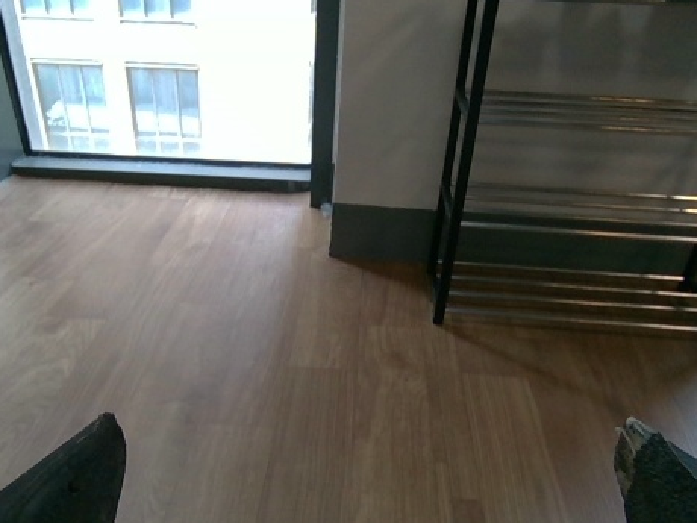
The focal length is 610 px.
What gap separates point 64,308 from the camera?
1.02 m

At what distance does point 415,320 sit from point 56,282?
0.67m

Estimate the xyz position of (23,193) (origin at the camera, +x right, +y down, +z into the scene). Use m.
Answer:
(-0.825, -0.174, 1.494)

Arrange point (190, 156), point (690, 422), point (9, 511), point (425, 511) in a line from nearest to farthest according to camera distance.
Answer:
1. point (9, 511)
2. point (425, 511)
3. point (690, 422)
4. point (190, 156)

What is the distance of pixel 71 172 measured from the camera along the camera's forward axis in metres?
1.63

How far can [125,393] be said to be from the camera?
831 mm

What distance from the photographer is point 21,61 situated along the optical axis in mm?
1661

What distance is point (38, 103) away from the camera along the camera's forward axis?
1750 mm

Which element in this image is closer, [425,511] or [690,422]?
[425,511]

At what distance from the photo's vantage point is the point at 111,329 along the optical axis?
96.9 centimetres

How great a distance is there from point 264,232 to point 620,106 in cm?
73.2

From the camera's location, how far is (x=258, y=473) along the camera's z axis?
28.26 inches

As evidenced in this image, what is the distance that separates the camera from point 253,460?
29.00 inches

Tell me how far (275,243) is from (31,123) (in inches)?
37.41

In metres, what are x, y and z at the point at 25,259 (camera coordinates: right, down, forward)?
(-0.650, -0.004, 1.173)

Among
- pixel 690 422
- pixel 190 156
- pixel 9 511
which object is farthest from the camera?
pixel 190 156

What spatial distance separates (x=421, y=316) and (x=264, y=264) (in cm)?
34.0

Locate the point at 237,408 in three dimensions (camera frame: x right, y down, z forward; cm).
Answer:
(-15.4, 20.3, 81.6)

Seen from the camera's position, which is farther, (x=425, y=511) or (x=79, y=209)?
(x=79, y=209)

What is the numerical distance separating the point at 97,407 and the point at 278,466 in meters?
0.28

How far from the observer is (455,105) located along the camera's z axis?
3.918ft

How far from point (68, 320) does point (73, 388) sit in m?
0.19
